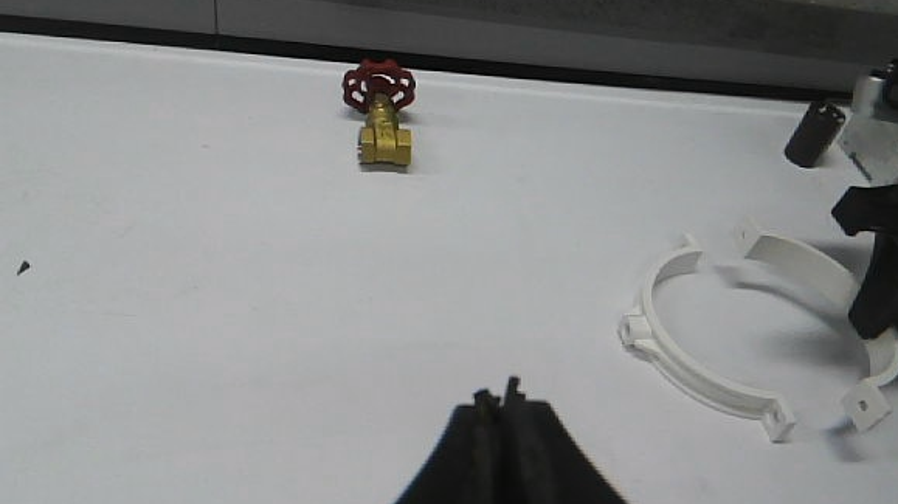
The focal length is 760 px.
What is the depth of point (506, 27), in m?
0.610
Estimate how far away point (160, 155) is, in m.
0.487
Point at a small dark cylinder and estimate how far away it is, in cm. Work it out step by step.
Position in the image: (810, 131)
Opposite edges: (797, 124), (831, 144)
Size in pixels = sqrt((831 - 797)^2 + (144 - 124)^2) = 39 px
True size ≈ 3.0 cm
Distance = focal length * true size / size in pixels = 760 * 3.0 / 39 = 58.5 cm
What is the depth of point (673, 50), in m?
0.650
